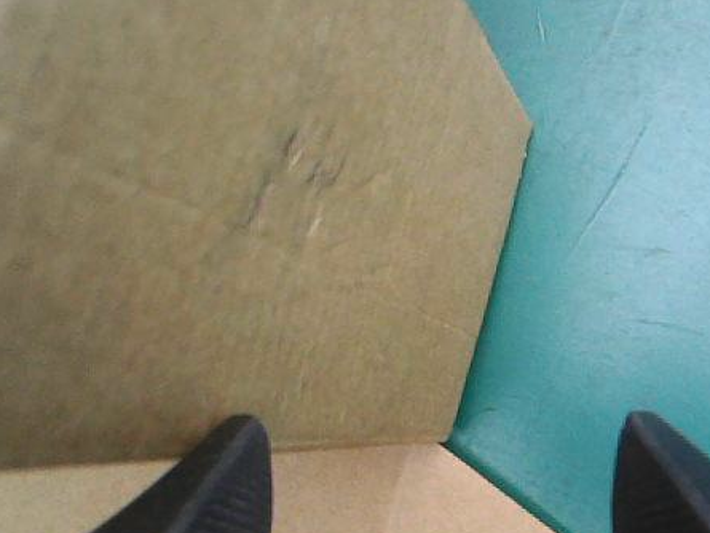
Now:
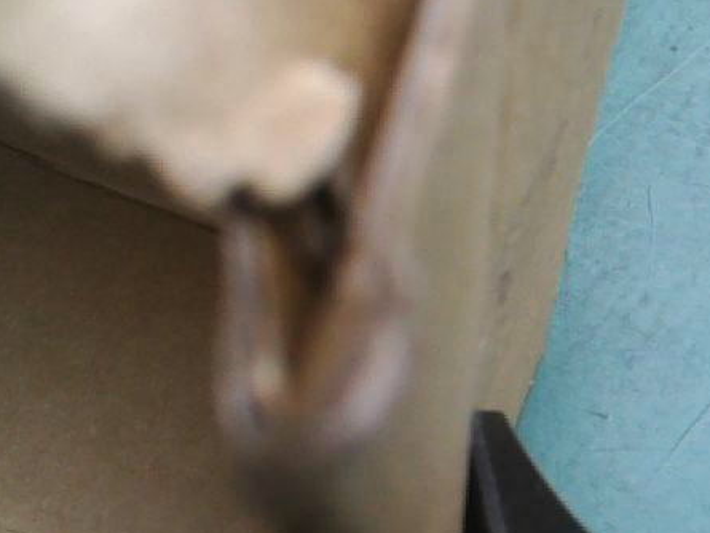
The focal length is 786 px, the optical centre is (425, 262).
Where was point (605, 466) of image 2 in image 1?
[515, 274]
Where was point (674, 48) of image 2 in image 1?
out of view
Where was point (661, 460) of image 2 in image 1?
[561, 260]
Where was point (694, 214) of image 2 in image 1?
[579, 30]
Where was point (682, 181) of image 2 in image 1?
out of view
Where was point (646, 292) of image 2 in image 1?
[540, 114]
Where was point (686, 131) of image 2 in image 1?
out of view
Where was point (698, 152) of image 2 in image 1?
out of view
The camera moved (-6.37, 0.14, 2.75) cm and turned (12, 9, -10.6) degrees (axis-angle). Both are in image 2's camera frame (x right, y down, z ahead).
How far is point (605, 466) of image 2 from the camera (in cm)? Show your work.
Same point in image 1: (515, 274)
Lens distortion: small
With the camera's turn undone = (515, 274) rotated by (-12, -9, 10.6) degrees = (373, 446)
Shift in x = 373 - 605 = -232 px
Pixels from centre = 373 - 425 = -52 px
Depth = (focal length * move right - pixels from centre * move ahead) / shift = (786 * (-6.37) - (-52) * 2.75) / (-232) = (-5006.82 - (-143)) / (-232) = -4863.82 / (-232) = 21.0 cm
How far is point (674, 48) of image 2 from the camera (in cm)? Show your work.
Same point in image 1: out of view, so can't triangulate
Estimated depth ≈ 25.4 cm
